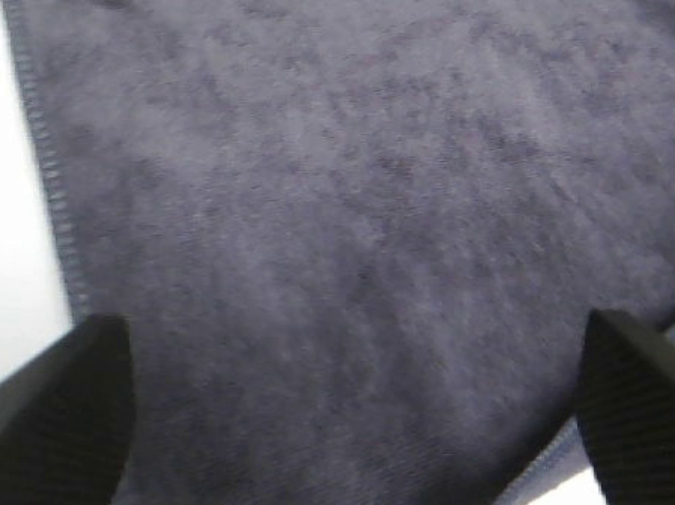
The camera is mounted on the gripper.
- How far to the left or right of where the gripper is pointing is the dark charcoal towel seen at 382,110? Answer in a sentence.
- The lateral offset of the dark charcoal towel seen at 382,110 from the gripper fingertips is 12 mm right.
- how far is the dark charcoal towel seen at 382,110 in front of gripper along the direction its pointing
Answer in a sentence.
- Along where the gripper points, the separation between its tips and the dark charcoal towel seen at 382,110 is 150 mm.
